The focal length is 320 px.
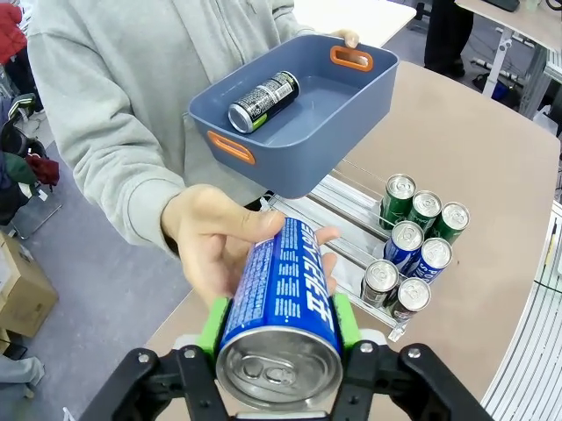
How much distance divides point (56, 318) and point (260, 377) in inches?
81.44

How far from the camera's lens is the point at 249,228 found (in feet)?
0.678

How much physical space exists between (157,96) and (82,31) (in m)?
0.162

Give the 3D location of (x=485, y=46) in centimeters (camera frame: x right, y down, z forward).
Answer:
(203.2, -166.7, 239.4)

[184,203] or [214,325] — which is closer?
[214,325]

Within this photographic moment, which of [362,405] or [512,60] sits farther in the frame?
[512,60]

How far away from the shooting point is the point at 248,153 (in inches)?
14.82

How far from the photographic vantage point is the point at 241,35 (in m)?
0.479

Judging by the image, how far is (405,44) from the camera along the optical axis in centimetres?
243.0

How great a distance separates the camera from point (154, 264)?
1.650 m

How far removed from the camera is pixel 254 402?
0.115 metres

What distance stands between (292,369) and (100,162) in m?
0.357

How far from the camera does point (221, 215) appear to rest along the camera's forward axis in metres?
0.225

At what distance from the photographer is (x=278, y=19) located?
1.801ft

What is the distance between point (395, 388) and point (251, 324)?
0.058m

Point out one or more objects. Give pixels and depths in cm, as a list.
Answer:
- bin (329, 124): 34.6 cm

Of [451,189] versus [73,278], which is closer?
[451,189]

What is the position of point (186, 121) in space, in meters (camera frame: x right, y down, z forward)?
(-0.155, -0.149, 0.483)
